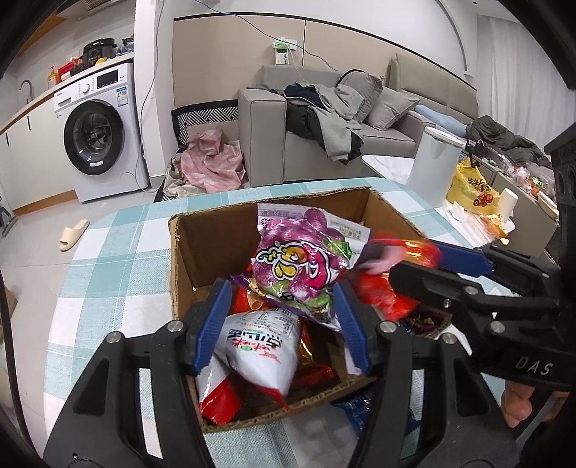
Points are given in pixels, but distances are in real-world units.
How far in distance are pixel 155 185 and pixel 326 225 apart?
71.33 inches

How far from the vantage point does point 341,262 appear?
0.155 meters

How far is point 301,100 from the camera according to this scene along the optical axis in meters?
1.368

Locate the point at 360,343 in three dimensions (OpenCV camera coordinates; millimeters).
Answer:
(30, 44, 71)

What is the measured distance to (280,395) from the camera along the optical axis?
8.1 cm

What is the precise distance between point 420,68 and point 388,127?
4.192ft

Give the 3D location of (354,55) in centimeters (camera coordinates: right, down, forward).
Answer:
(78.3, -183.4, 177.2)

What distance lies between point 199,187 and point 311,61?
166.3 centimetres

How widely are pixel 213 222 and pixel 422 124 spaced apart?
1.994m

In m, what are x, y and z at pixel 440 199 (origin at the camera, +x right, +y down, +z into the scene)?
(0.595, -0.099, 0.677)

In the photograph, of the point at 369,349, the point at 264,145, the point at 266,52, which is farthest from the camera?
the point at 266,52

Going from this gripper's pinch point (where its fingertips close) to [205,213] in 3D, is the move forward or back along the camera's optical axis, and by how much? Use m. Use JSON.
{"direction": "forward", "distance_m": 0.073}

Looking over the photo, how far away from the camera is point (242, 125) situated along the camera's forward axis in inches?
60.43

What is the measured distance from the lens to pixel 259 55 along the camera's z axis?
1.650 m

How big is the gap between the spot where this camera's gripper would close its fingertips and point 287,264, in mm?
29

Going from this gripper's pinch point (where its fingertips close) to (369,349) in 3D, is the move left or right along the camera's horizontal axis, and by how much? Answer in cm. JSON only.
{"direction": "right", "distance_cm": 3.2}

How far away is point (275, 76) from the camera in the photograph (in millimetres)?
1698

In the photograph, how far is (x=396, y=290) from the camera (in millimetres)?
130

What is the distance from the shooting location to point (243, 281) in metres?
0.182

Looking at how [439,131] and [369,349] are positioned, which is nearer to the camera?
[369,349]

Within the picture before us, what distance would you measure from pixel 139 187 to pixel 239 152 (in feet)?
3.003

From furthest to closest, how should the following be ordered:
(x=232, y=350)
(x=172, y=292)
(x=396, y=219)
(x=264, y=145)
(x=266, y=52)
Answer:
(x=266, y=52) > (x=264, y=145) > (x=396, y=219) > (x=172, y=292) > (x=232, y=350)

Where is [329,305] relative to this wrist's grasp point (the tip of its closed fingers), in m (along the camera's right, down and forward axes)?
(0.033, 0.020, 0.013)

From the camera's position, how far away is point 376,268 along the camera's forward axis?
0.486 ft

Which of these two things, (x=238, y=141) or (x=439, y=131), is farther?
(x=238, y=141)

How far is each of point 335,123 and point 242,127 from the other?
70.5 centimetres

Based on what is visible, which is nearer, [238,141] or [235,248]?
[235,248]
